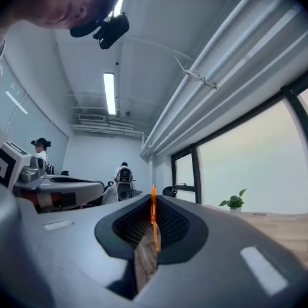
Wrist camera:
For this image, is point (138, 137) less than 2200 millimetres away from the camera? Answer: No
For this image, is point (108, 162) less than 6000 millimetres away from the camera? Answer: Yes
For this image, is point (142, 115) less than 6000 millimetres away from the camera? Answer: Yes
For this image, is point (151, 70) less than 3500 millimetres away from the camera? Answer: Yes
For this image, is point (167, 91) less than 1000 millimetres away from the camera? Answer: No
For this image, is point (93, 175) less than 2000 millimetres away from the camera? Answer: No
